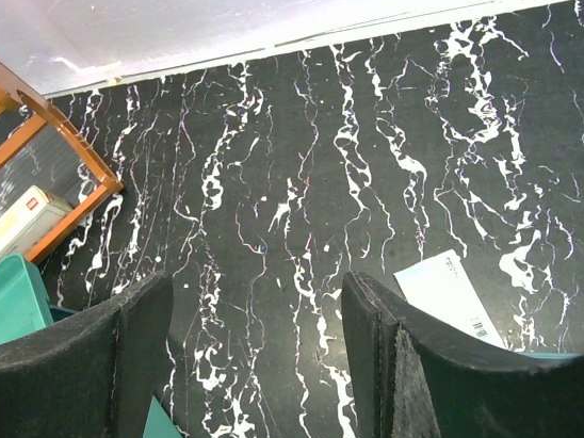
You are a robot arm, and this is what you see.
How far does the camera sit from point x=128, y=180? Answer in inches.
Close to 20.1 in.
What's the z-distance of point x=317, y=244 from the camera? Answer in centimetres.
It's 42.7 cm away.
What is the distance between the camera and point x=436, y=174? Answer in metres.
Maybe 0.425 m.
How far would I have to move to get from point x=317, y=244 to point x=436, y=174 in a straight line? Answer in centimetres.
Looks like 13.9 cm.
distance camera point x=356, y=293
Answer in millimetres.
124 mm, roughly.
